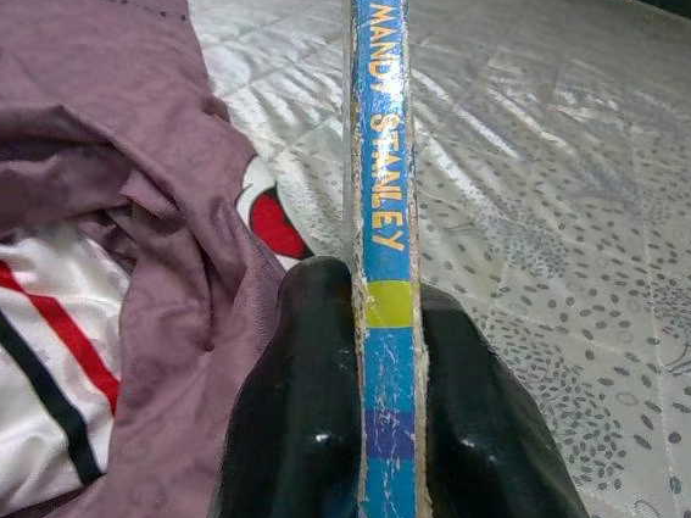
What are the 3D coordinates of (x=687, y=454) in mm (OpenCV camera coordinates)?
(160, 91, 234)

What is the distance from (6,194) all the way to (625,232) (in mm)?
399

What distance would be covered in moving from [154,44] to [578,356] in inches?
17.07

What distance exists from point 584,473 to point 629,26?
1.148 metres

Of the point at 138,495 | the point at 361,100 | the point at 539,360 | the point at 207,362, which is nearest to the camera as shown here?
the point at 361,100

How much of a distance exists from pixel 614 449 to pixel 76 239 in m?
0.249

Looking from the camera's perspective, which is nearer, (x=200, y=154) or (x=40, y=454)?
(x=40, y=454)

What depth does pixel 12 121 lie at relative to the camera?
0.524 feet

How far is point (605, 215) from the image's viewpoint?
402 millimetres

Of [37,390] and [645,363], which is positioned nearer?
[37,390]

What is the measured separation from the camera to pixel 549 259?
342 mm

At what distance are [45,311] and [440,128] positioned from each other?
1.284 ft

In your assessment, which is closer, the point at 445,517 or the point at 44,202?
the point at 445,517

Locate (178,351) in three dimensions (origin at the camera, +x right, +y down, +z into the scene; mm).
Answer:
(-55, 30, 162)

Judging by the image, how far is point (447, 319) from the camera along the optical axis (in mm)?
74

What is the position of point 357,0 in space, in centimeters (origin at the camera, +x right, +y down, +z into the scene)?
(0.2, -4.8, 9.3)

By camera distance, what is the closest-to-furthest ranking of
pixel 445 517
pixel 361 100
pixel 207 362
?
1. pixel 445 517
2. pixel 361 100
3. pixel 207 362

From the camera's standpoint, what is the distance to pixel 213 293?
6.68 inches

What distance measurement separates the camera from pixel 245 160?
31.0 centimetres

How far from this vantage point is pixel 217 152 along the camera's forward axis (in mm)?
305

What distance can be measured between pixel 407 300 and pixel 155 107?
32.6cm

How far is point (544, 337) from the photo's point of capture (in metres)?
0.281

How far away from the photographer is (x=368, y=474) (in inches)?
2.37
